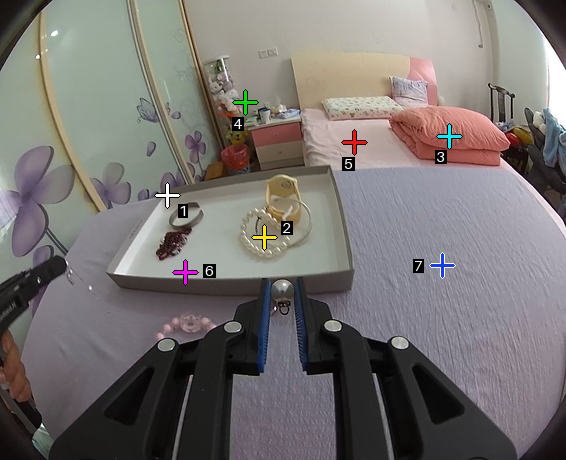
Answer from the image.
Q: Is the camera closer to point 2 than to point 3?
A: yes
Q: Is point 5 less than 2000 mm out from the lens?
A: yes
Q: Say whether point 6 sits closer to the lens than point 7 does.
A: no
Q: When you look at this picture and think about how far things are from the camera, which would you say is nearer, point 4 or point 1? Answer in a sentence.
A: Of point 4 and point 1, the one in front from the camera's view is point 1.
